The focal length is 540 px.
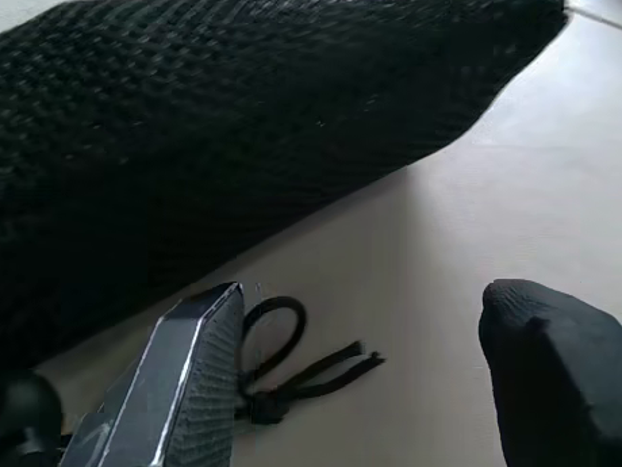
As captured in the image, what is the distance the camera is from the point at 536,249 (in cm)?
16.5

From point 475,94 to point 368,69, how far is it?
0.121 feet

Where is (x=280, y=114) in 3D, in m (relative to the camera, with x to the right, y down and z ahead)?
(-0.007, -0.028, 0.131)

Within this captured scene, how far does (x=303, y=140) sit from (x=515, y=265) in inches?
3.04

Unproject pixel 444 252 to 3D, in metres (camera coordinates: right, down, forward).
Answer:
(0.041, 0.006, 0.165)

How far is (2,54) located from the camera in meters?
0.132

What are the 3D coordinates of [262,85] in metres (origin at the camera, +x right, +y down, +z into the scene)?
(-0.011, -0.035, 0.129)

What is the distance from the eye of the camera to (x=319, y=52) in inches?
5.26

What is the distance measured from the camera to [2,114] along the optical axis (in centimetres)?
12.1

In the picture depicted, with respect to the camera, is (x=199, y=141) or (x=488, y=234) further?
(x=488, y=234)

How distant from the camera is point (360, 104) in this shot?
0.454 feet

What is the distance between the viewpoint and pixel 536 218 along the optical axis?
17.3cm

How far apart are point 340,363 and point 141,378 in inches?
3.30

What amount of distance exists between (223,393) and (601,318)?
0.183 ft

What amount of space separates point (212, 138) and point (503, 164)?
0.364 feet

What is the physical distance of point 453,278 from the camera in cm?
15.9

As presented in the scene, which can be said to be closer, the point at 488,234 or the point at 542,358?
the point at 542,358

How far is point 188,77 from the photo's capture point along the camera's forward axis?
4.97 inches

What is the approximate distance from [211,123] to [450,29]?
68 mm

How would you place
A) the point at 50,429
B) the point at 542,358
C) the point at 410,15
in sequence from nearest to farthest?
the point at 542,358 → the point at 50,429 → the point at 410,15

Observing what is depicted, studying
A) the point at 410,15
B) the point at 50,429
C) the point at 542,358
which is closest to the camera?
the point at 542,358

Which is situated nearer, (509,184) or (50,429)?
(50,429)

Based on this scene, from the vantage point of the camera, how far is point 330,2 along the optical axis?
14.1cm
